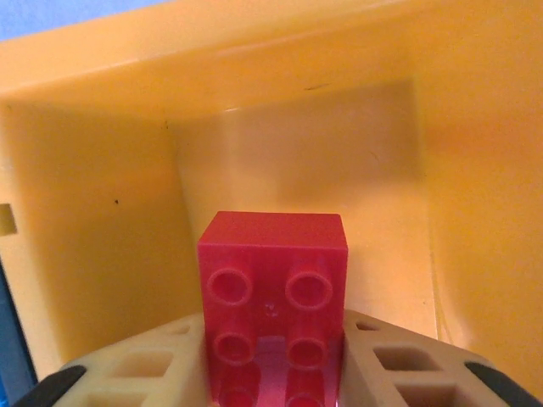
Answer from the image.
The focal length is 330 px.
> If the image were rotated by four quarter turns, would the yellow bin at (389, 114) sit on the right or left?
right
> Hit the yellow bin at (389, 114) from its left side, as seen in the image: would it move toward the picture's middle?
no
